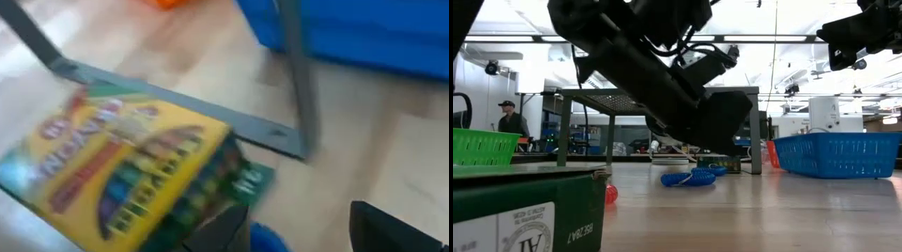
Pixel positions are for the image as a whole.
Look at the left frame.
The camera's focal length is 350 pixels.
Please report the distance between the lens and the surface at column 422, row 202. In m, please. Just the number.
0.130
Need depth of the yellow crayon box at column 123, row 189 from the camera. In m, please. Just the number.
0.144
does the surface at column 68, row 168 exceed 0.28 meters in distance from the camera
no
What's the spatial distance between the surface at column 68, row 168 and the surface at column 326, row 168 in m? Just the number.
0.116
